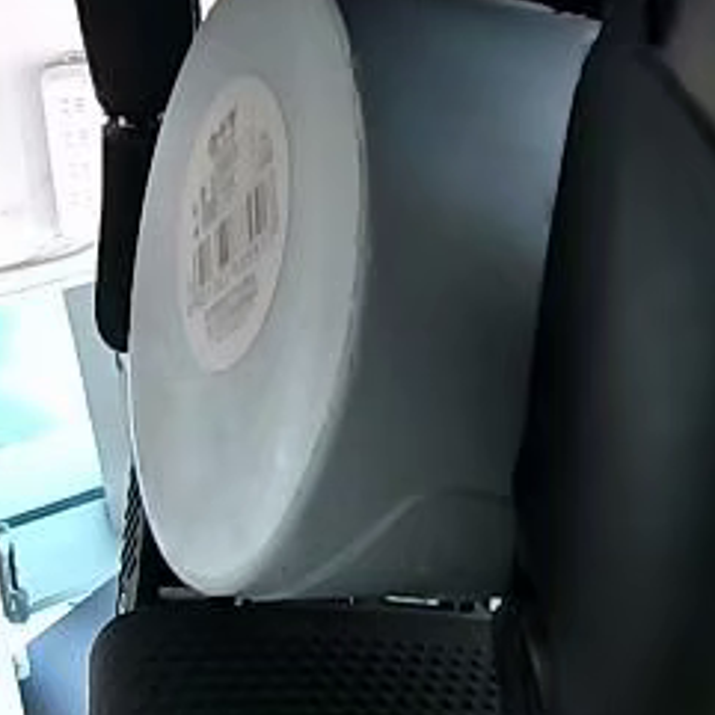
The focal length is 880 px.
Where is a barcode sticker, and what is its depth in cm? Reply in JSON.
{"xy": [235, 164], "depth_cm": 8.0}
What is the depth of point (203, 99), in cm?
8.7
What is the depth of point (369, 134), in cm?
6.3
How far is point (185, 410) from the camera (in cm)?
8.3
